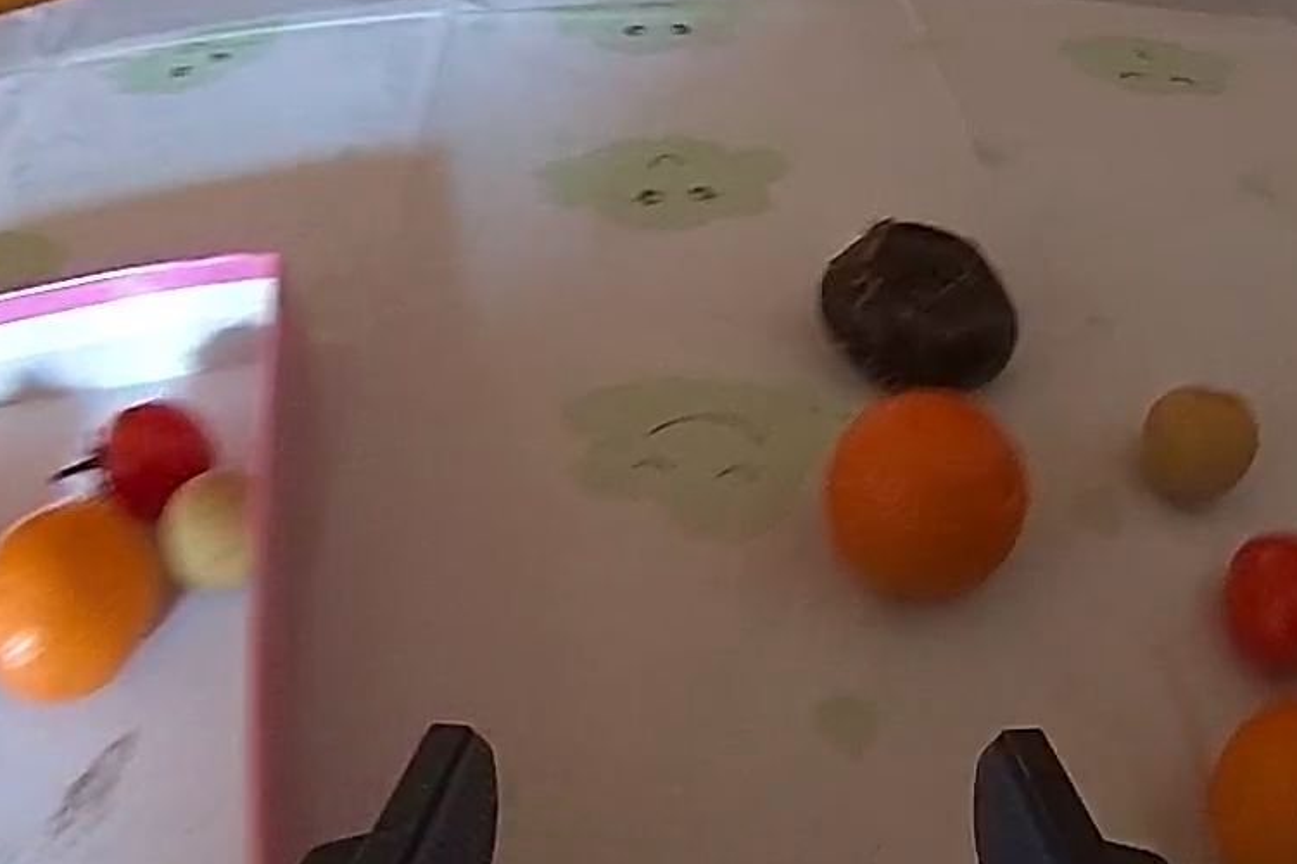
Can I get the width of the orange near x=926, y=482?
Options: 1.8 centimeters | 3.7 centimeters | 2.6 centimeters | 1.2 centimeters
3.7 centimeters
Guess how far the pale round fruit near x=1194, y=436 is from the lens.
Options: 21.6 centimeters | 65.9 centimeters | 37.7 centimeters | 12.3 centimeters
21.6 centimeters
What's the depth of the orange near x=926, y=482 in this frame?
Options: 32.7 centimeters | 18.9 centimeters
18.9 centimeters
